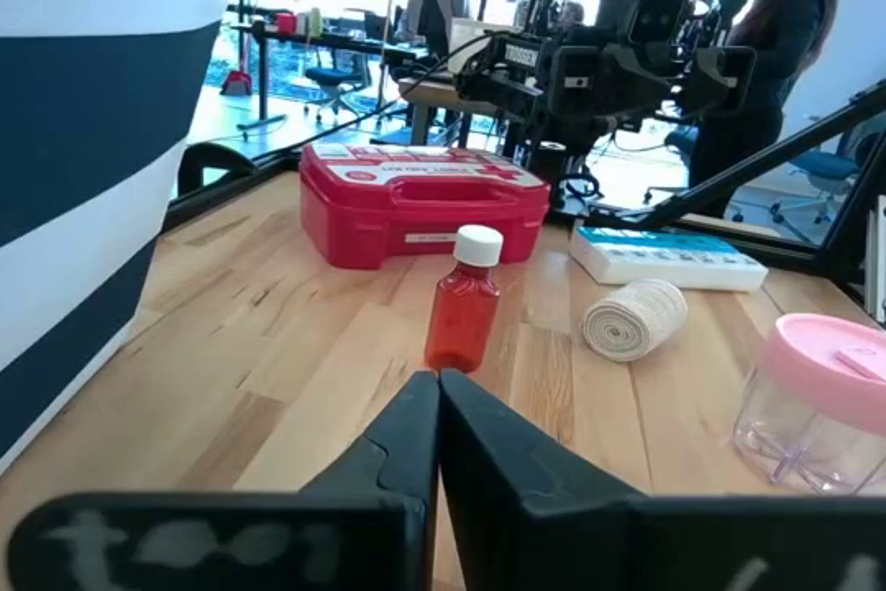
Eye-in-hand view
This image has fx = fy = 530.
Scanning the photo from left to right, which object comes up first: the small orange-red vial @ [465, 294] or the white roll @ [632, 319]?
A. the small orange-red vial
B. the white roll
A. the small orange-red vial
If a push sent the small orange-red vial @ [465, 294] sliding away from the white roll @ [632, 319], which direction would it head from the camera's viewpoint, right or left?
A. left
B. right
A. left
